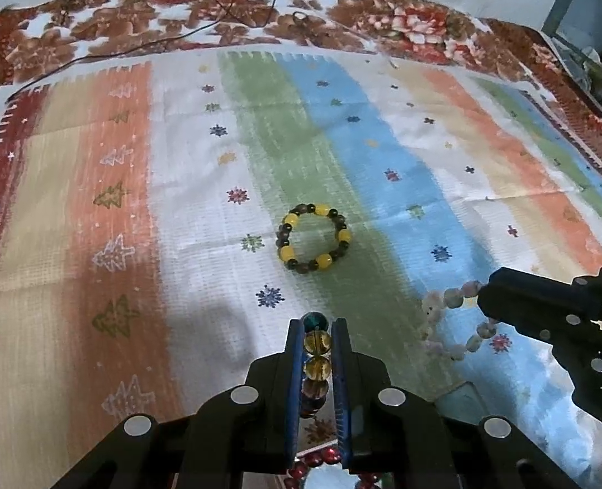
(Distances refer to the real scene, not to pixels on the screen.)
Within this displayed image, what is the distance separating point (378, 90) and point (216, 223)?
40.3 centimetres

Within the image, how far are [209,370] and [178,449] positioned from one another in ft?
0.605

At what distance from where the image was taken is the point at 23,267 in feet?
0.823

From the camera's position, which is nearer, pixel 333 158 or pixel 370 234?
pixel 370 234

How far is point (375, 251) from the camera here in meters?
0.338

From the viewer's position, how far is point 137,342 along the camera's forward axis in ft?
0.784

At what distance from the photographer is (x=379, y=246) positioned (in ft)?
1.123

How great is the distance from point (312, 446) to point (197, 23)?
2.505 ft

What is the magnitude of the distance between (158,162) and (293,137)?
17.1 cm

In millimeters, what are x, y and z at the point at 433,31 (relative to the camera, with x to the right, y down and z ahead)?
(372, -615, 794)

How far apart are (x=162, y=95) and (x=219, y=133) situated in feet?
0.428

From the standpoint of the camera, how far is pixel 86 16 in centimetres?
55.0

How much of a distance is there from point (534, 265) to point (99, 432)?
49.2cm

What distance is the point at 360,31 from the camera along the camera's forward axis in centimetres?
73.8

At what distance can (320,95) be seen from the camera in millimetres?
502

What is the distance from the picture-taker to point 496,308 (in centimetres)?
14.3

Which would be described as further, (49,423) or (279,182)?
(279,182)

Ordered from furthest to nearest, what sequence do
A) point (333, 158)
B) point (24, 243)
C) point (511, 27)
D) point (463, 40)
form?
point (511, 27), point (463, 40), point (333, 158), point (24, 243)

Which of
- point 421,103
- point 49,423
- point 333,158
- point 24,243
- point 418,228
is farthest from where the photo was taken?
point 421,103

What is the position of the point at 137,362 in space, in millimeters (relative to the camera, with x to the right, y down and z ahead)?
(-125, 89, 229)

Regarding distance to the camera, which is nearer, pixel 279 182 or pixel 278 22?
pixel 279 182

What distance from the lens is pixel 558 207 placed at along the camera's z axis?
18.32 inches

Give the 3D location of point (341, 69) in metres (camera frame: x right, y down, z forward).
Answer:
(0.072, -0.328, 0.579)
